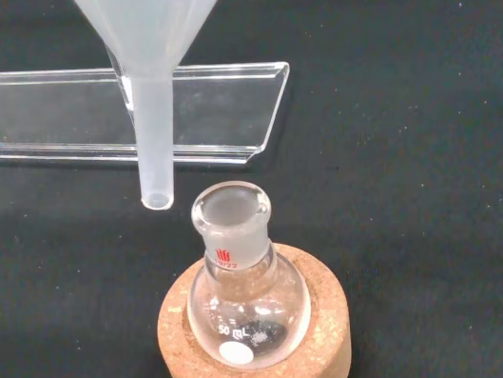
<question>Could you tell me the width of the flask?</question>
<answer>Close to 0.042 meters.</answer>
<question>Longest visible extent of the flask?</question>
<answer>I'd guess 0.070 meters.</answer>
